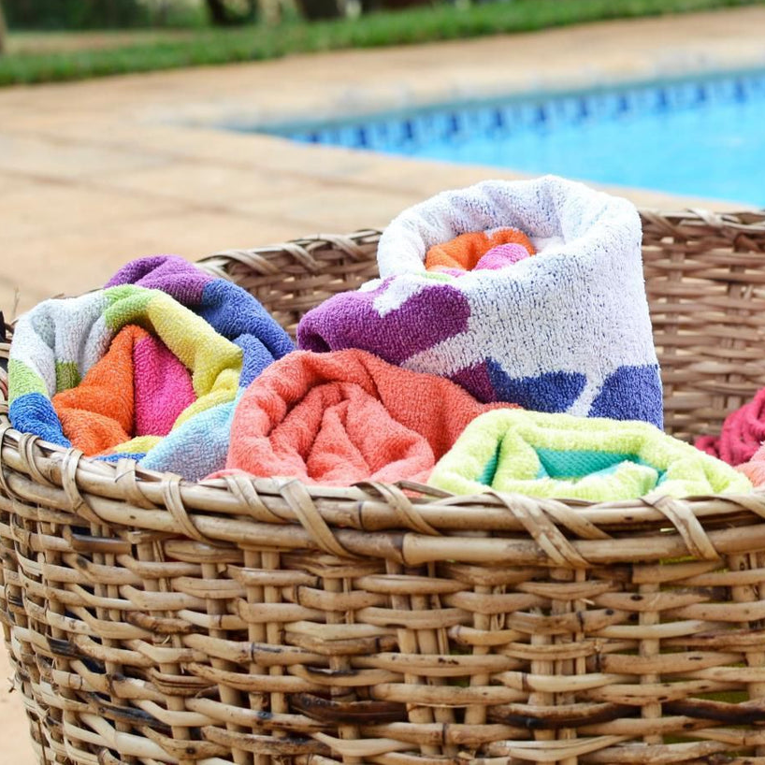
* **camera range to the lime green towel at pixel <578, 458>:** 1.24m.
